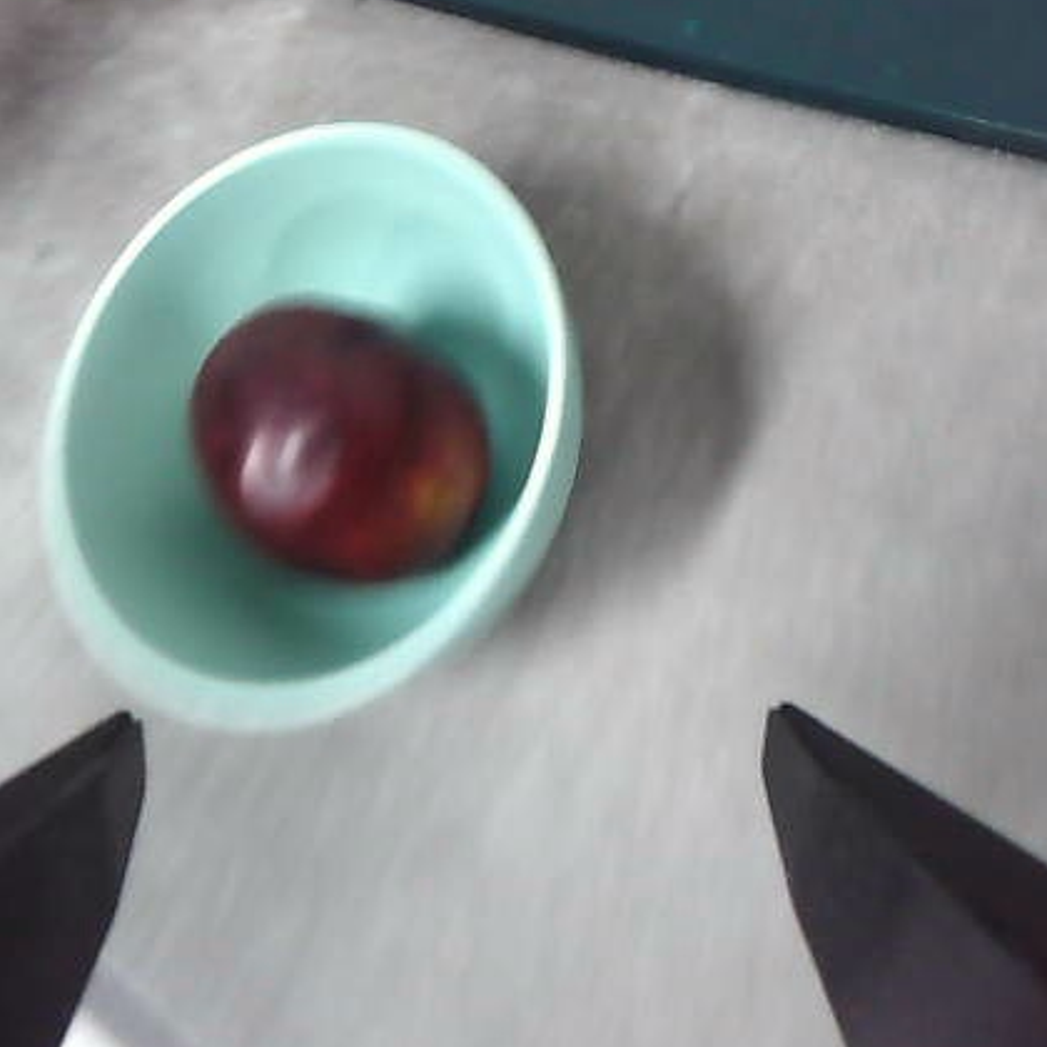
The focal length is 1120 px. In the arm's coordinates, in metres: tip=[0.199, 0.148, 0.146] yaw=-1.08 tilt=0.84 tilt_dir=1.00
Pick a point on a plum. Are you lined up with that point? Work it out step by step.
Plum: pixel (342, 442)
Where the gripper would land if it went straight down: (737, 804)
Error right in the picture ≈ -0.056 m
Error up in the picture ≈ 0.064 m
Picture right, in the arm's axes = (cos(yaw), sin(yaw)) = (cos(-1.08), sin(-1.08)) = (0.471, -0.882)
Picture up, in the arm's axes = (-sin(yaw), cos(yaw)) = (0.882, 0.471)
Move = error right × picture right + error up × picture up = -0.056 × (0.471, -0.882) + 0.064 × (0.882, 0.471) = (0.030, 0.080) m
Goal = tip + move = (0.199, 0.148) + (0.030, 0.080) = (0.229, 0.228) m
Length of the move = √(0.030² + 0.080²) = 0.085 m
Lined up (within 0.02 m)? 0.085 ≥ 0.02, so no
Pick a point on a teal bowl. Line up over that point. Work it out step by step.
Teal bowl: pixel (365, 218)
Where the gripper would land if it went straight down: (737, 804)
Error right in the picture ≈ -0.068 m
Error up in the picture ≈ 0.131 m
Picture right, in the arm's axes = (cos(yaw), sin(yaw)) = (cos(-1.08), sin(-1.08)) = (0.471, -0.882)
Picture up, in the arm's axes = (-sin(yaw), cos(yaw)) = (0.882, 0.471)
Move = error right × picture right + error up × picture up = -0.068 × (0.471, -0.882) + 0.131 × (0.882, 0.471) = (0.084, 0.122) m
Goal = tip + move = (0.199, 0.148) + (0.084, 0.122) = (0.283, 0.270) m
Length of the move = √(0.084² + 0.122²) = 0.148 m
Already lined up (within 0.02 m)? 0.148 ≥ 0.02, so no
